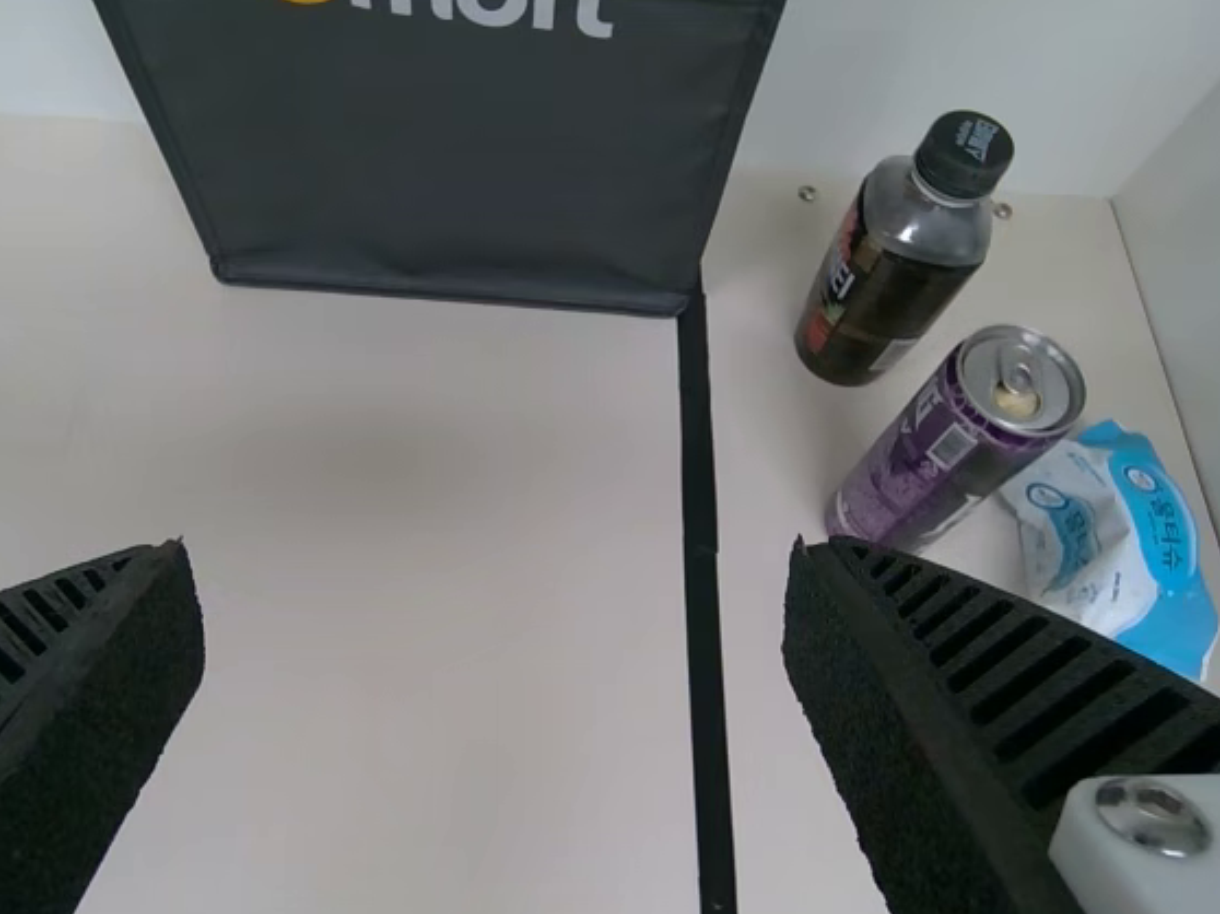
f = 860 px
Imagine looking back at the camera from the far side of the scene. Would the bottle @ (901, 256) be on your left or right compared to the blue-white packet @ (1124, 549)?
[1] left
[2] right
[2]
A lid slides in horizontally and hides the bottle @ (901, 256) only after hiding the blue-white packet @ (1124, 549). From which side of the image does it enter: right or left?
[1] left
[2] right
[2]
